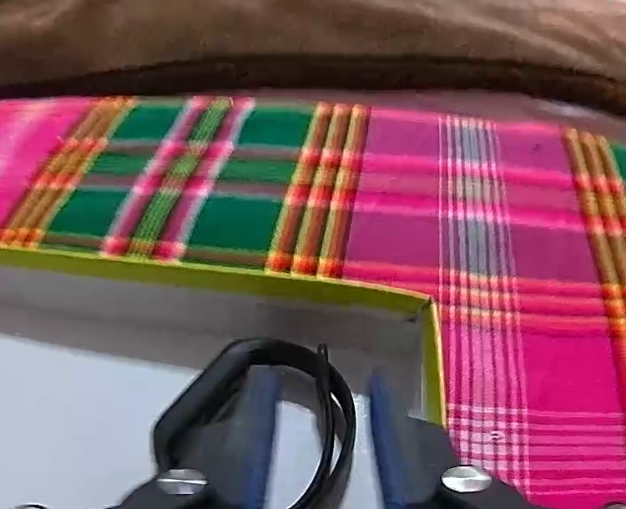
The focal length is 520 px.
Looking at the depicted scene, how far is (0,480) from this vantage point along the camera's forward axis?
0.466 feet

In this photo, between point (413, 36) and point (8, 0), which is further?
point (8, 0)

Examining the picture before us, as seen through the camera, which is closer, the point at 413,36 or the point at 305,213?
the point at 305,213

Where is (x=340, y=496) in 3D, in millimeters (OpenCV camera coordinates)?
(8, 73, 144)

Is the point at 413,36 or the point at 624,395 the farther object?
the point at 413,36

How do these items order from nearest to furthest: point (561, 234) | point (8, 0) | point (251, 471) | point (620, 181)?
point (251, 471), point (561, 234), point (620, 181), point (8, 0)

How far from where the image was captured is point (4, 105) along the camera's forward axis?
0.31 metres

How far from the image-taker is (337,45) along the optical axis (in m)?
0.53

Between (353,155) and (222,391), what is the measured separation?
0.15m

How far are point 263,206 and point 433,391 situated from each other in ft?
0.40

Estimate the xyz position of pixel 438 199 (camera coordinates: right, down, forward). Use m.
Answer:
(0.058, -0.026, 0.232)

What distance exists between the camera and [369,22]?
0.54 meters

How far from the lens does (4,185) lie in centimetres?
25.1

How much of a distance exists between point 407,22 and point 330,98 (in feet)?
0.42

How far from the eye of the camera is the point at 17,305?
0.19 meters

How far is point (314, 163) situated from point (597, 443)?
0.586ft

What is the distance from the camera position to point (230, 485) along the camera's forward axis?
0.08 m

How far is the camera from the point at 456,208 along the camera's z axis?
0.23 metres

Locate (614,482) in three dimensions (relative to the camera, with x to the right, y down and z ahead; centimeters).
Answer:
(10.2, 7.7, 13.9)

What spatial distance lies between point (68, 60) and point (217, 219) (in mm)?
477

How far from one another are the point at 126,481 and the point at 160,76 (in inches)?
20.02

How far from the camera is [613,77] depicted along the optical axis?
48.8cm

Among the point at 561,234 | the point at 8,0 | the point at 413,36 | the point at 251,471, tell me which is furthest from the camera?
the point at 8,0
